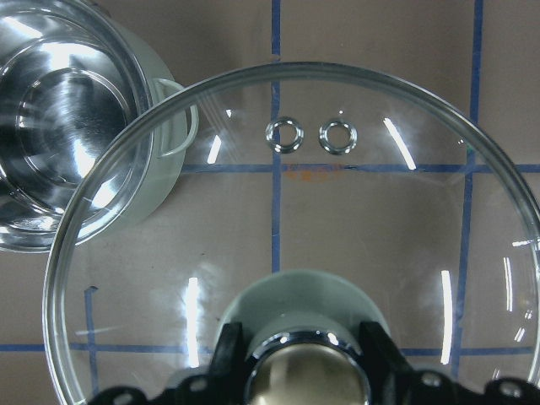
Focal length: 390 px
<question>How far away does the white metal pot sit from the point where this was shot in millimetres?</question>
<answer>426 mm</answer>
